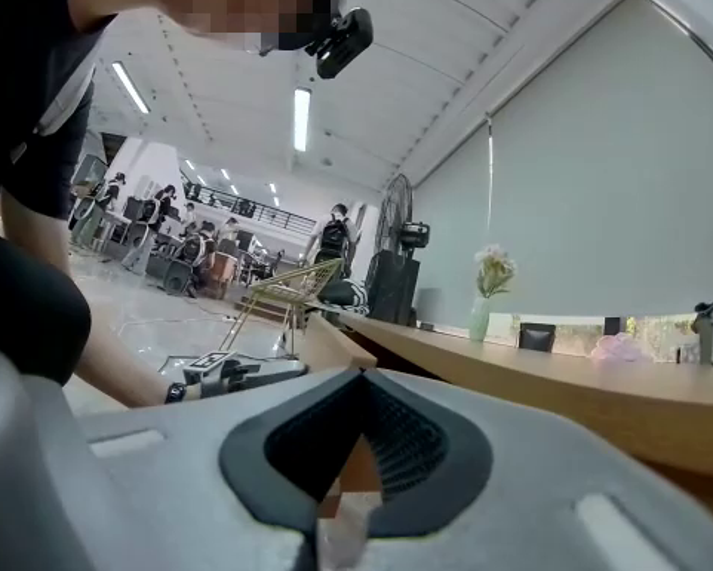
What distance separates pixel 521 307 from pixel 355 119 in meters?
2.639

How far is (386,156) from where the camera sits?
284.8 cm

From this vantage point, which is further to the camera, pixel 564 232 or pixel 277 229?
pixel 277 229

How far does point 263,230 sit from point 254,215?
37.6 centimetres

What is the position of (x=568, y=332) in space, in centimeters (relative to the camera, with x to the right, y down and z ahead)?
(101.0, 25.5, 82.9)

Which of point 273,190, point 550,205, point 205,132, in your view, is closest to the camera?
point 550,205

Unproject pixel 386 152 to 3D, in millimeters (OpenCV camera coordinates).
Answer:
(395, -1836, 2768)

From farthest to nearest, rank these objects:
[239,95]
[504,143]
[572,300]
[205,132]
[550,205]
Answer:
1. [205,132]
2. [239,95]
3. [504,143]
4. [550,205]
5. [572,300]

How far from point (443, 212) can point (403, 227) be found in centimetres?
96.8

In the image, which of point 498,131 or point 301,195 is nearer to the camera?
point 498,131

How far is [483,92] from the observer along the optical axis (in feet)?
4.506

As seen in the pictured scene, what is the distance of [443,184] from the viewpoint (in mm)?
2139

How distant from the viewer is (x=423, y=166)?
2508 millimetres

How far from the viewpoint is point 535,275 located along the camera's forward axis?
1024mm

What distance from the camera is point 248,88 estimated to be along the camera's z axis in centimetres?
198.5

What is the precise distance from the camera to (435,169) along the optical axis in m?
2.374

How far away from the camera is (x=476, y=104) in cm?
151.1

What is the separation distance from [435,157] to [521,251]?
5.711 feet

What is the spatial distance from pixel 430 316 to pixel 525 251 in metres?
1.038

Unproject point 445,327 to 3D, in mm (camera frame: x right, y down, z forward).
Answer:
(716, 346, 1746)

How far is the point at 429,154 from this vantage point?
2300mm

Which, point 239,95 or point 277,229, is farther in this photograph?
point 277,229

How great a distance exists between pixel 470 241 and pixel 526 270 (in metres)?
0.601
